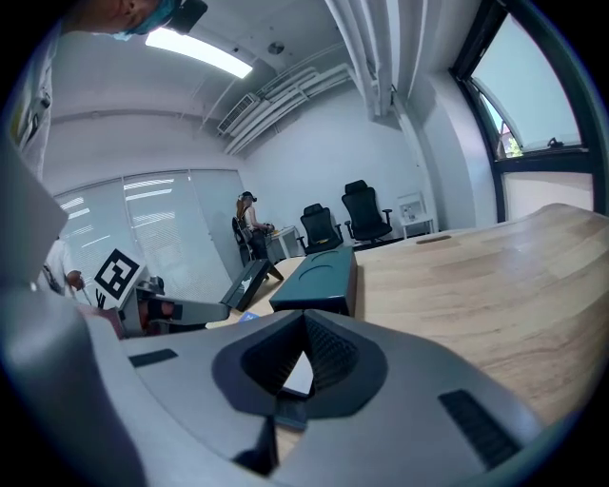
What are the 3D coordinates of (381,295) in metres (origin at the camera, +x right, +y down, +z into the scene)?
(0.157, 0.112, 0.266)

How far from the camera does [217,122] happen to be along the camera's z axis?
2490 mm

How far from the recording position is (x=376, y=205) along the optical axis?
204.8cm

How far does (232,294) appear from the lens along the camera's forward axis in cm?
42.9

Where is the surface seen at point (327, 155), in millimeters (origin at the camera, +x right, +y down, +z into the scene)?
(384, -1426, 2187)

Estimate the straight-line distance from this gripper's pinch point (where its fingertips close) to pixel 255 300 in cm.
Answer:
38.3

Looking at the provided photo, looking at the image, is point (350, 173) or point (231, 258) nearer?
point (350, 173)

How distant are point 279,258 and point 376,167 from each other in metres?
2.65

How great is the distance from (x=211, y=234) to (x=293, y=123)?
252.1cm

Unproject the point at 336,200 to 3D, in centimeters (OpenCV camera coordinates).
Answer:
(53.5, -68.9, 236.2)

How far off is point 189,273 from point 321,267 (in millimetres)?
2396

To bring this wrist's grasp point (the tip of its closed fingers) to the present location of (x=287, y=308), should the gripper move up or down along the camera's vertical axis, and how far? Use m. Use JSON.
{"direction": "down", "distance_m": 0.074}

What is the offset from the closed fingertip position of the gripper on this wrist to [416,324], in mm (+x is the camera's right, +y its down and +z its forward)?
(174, 73, 59)

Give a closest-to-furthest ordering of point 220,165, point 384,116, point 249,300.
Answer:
point 249,300 → point 384,116 → point 220,165

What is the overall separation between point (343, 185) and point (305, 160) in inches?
32.60

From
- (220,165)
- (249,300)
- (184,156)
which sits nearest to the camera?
(249,300)

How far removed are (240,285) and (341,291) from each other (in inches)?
14.26

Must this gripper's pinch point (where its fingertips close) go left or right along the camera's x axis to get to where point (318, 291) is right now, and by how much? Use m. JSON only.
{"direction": "right", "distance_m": 0.030}

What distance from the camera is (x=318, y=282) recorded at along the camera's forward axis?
0.27 metres

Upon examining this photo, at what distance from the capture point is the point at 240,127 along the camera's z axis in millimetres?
2101

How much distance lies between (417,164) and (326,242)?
5.307 ft

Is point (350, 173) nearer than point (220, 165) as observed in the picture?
Yes

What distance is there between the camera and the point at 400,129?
1.58 meters

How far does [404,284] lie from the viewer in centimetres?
26.2

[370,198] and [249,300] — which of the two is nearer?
[249,300]

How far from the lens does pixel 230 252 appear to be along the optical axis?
2.50 meters

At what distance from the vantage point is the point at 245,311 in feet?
1.25
